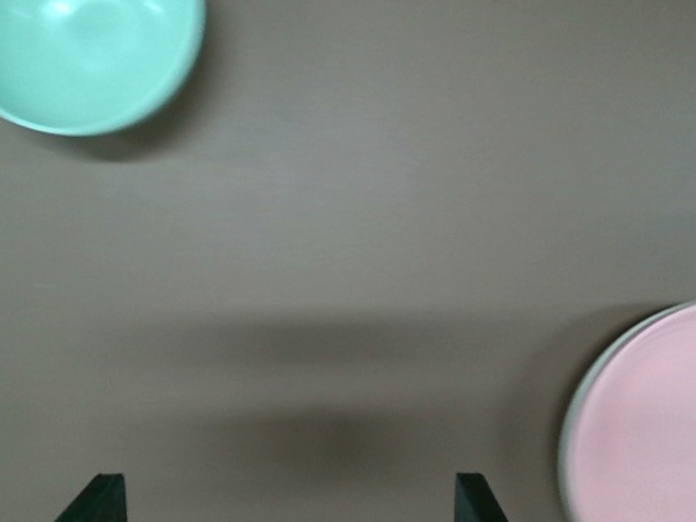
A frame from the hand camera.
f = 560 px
lateral correction for the round matte pink plate located at [672, 449]	right
forward distance from fingertips along the approach axis to the round matte pink plate located at [672, 449]	200mm
